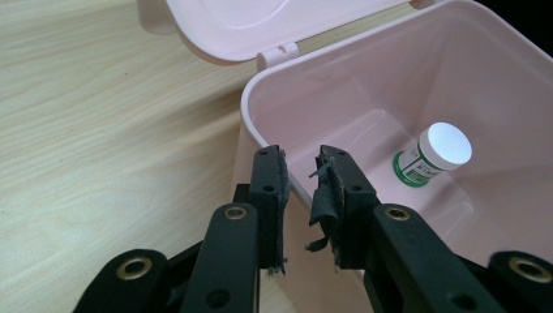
How far away does the bottle at x=434, y=153 sit from the point where this was shot?
Answer: I'd estimate 22.7cm.
So is the point at x=489, y=238 further from the camera than 61cm, would you say?
Answer: nope
Distance from camera to the point at x=380, y=181: does it exceed 59cm?
Answer: nope
Could you estimate how far the point at x=110, y=179 is from the camera?
Answer: 21.6cm from the camera.
Compare the depth of the point at x=414, y=38 and the point at x=372, y=238; which is closer to the camera?
Answer: The point at x=372, y=238, I think.
